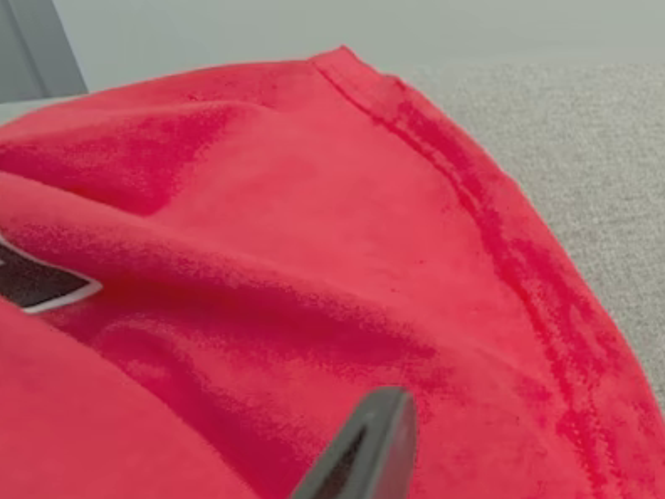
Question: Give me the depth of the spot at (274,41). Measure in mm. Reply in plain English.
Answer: The spot at (274,41) sits 712 mm from the camera.

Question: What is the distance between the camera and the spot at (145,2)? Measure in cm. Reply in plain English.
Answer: The depth of the spot at (145,2) is 70.3 cm.

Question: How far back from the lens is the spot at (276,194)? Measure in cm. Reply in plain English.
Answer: The distance from the camera to the spot at (276,194) is 25.5 cm.

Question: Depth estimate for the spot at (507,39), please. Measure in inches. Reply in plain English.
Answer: The spot at (507,39) appears at a camera distance of 27.4 in.

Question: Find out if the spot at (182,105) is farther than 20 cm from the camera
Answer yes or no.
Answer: Yes.

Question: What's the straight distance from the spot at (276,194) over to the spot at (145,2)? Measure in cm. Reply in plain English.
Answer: In the real scene, the spot at (276,194) and the spot at (145,2) are separated by 49.4 cm, point to point.

